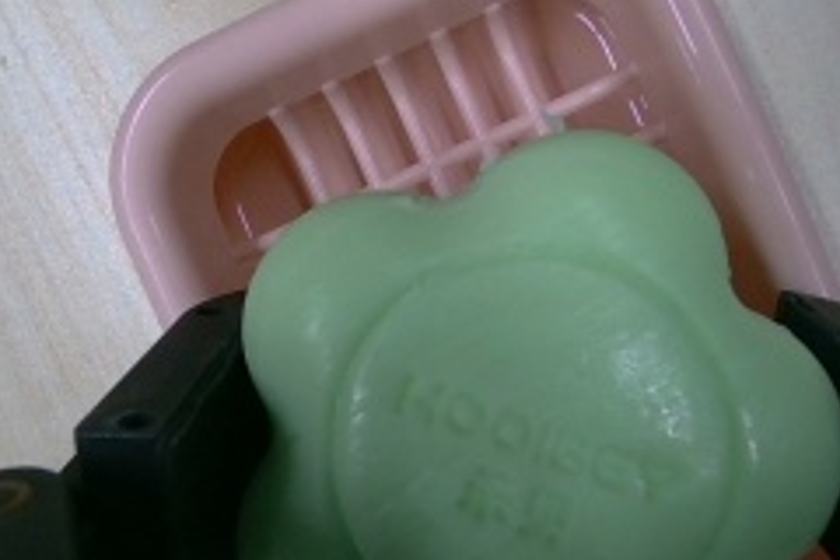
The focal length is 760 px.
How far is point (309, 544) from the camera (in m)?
0.072
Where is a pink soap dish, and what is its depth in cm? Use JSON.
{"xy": [526, 26], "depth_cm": 11.3}
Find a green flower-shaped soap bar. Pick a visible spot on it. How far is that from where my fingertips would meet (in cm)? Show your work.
Where the fingertips would meet: pixel (506, 323), depth ~ 11.2 cm
Green flower-shaped soap bar: pixel (554, 463), depth ~ 6.6 cm
Ahead = object depth - fingertip depth = 6.6 - 11.2 = -4.6 cm
Right of the fingertips ~ 0.1 cm
Down from the fingertips ~ 0.9 cm
Straight-line distance = sqrt(ahead**2 + right**2 + down**2) = sqrt((-4.6)**2 + 0.1**2 + 0.9**2) = 4.7 cm
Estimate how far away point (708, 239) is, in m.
0.071
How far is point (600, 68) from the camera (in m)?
0.118
